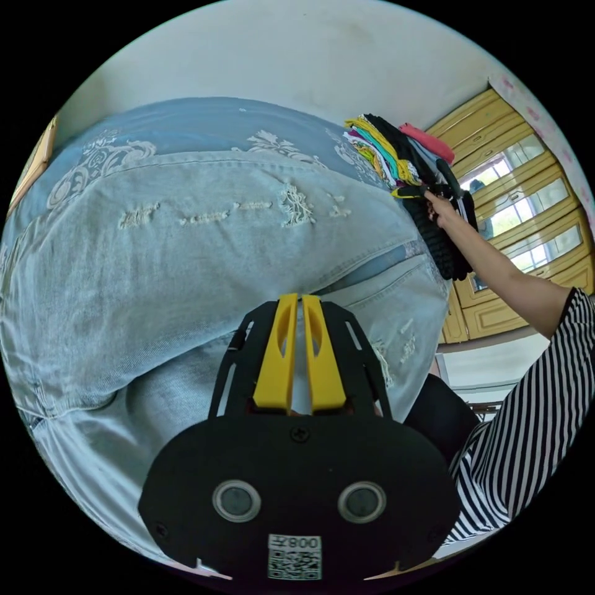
So how far away from us is the point at (339, 277) in this picture?

Around 324 millimeters.

Tell me the distance between the point at (432, 266) and the point at (159, 265).

Around 913 millimeters.

The point at (159, 265) or the point at (432, 266), farther from camera?

The point at (432, 266).

Of the point at (207, 183) and the point at (397, 223), which sits deeper in the scene?

The point at (397, 223).

The point at (445, 281) closer than the point at (372, 276)? Yes or no?

No.

Length of the straight line joining the point at (207, 183) and the point at (397, 223)?

Around 624 millimeters.

